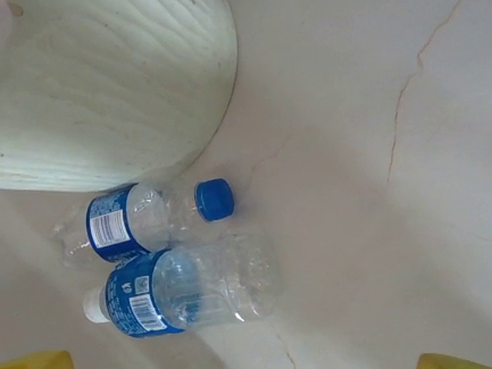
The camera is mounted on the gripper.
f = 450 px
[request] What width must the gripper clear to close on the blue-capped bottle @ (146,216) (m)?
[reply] Best guess: 0.054 m.
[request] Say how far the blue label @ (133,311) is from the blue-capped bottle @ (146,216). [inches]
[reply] Roughly 2.8 in.
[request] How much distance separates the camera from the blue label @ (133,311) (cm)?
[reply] I'd estimate 31.8 cm.
